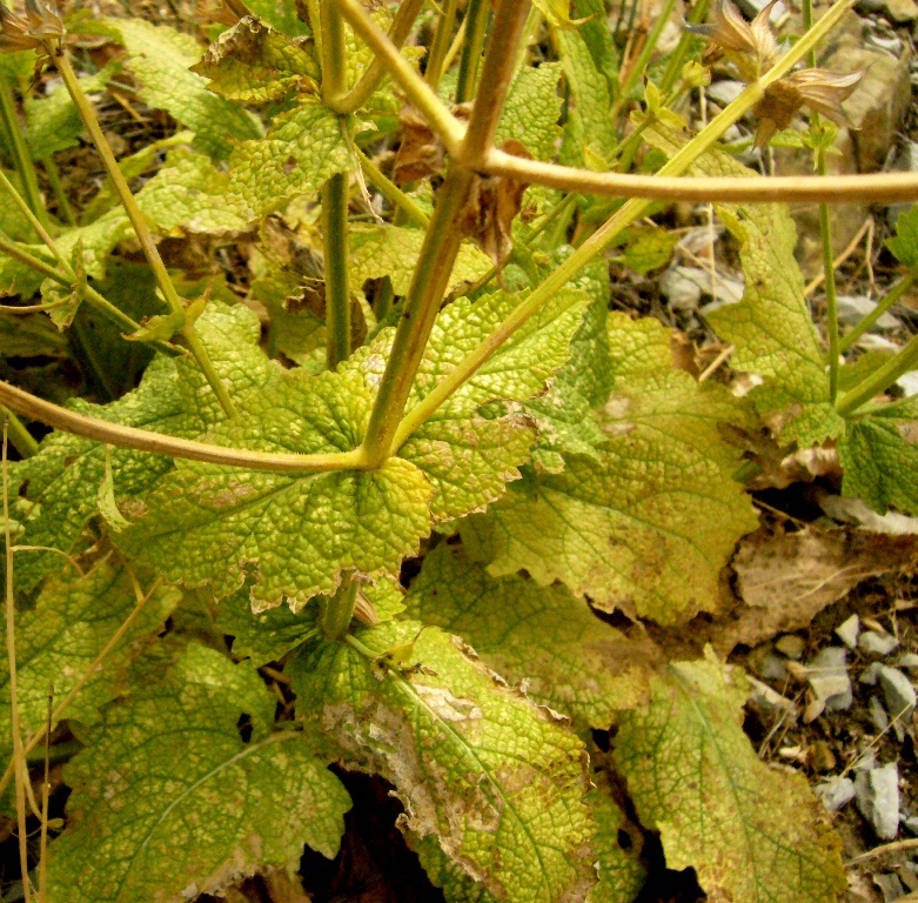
Before I do anything, I need to know how wide the yellowing leaf at (x=634, y=495) is. Tell me briefly. I'd estimate 8.8cm.
I need the width of the pebble at (x=879, y=800). Tell me briefly. About 1.5cm.
Of the two, the pebble at (x=879, y=800) and the plant stem at (x=142, y=232), which is closest to the camera? Tell me briefly. That would be the plant stem.
How long do you think the pebble at (x=879, y=800) is? Tell me briefly. I'd put the pebble at (x=879, y=800) at 2.7cm.
How far is the yellowing leaf at (x=634, y=495) from me, looking through this camera? Tell me briefly. Roughly 44.8cm.
